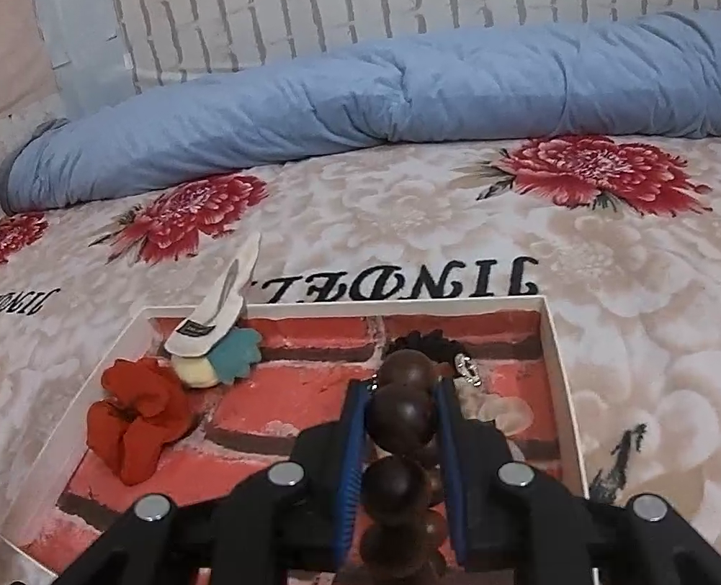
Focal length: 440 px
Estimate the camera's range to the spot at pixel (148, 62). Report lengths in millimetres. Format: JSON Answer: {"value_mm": 1037}
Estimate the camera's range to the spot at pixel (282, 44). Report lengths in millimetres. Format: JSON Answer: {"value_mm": 980}
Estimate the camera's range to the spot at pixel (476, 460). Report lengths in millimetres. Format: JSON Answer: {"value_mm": 83}
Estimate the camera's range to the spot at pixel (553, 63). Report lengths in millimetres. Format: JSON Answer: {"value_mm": 572}
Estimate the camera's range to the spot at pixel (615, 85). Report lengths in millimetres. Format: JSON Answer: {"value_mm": 529}
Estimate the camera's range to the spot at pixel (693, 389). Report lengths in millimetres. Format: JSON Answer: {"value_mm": 219}
